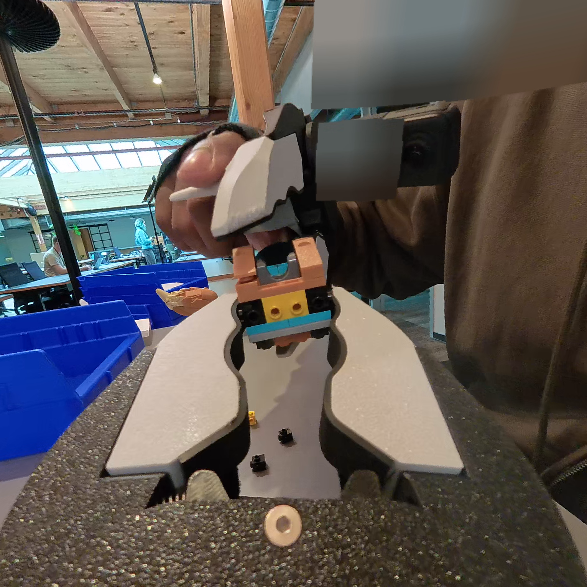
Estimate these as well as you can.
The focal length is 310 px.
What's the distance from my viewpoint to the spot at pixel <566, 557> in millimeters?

Roughly 47 millimeters.

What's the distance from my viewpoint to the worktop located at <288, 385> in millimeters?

Roughly 351 millimeters.

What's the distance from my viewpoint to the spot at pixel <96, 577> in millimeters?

Roughly 41 millimeters.

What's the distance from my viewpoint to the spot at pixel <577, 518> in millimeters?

Roughly 166 millimeters.

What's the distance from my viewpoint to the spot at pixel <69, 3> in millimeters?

Roughly 3117 millimeters.

